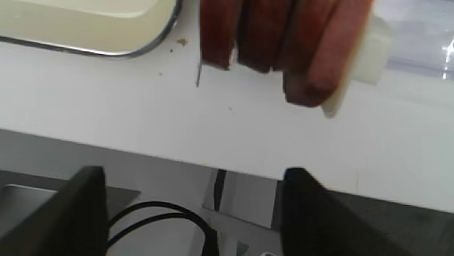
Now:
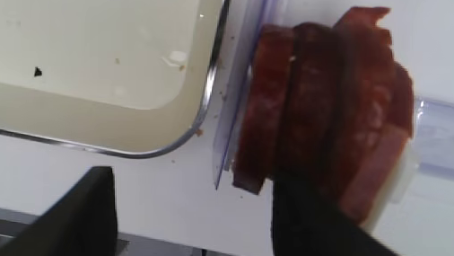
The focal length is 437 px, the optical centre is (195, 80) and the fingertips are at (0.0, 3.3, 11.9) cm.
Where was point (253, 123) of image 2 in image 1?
out of view
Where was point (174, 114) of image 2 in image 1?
[154, 17]
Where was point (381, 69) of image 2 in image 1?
out of view
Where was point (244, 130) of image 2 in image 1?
out of view
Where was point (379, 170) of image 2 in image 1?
[347, 32]
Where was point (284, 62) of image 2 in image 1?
out of view
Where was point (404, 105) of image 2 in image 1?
out of view
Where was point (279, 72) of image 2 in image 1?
out of view
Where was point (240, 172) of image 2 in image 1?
[206, 48]
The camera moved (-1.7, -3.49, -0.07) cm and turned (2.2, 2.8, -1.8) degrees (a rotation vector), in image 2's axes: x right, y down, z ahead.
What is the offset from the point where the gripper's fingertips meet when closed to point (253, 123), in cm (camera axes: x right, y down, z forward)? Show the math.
Same point in image 1: out of view, so can't triangulate
Estimated depth ~ 12.7 cm
Right of the camera = (x - centre x) * depth / focal length = (253 - 195) * 12.7 / 437 = 1.7 cm
Down from the camera = (y - centre y) * depth / focal length = (123 - 80) * 12.7 / 437 = 1.2 cm
Offset = (right, down, depth) - fingertips = (1.7, 1.2, 12.7) - (0.0, 3.3, 11.9) = (1.7, -2.1, 0.8) cm
Would the fingertips close on that exact spot? maybe
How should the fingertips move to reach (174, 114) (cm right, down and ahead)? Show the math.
Same point in image 1: (154, 17)
Lens distortion: small
Without the rotation = (154, 17) rotated by (-2.2, -2.8, 1.8) degrees = (134, 32)
Parallax in y = 32 - 114 = -82 px
Pixels from centre = 32 - 80 = -48 px
Depth = (focal length * move down - pixels from centre * move ahead) / parallax = (437 * (-3.49) - (-48) * (-0.07)) / (-82) = (-1525.13 - 3.36) / (-82) = -1528.49 / (-82) = 18.6 cm
Right of the camera = (x - centre x) * depth / focal length = (174 - 195) * 18.6 / 437 = -0.9 cm
Down from the camera = (y - centre y) * depth / focal length = (114 - 80) * 18.6 / 437 = 1.4 cm
Offset = (right, down, depth) - fingertips = (-0.9, 1.4, 18.6) - (0.0, 3.3, 11.9) = (-0.9, -1.9, 6.7) cm
Would the fingertips close on that exact spot? no
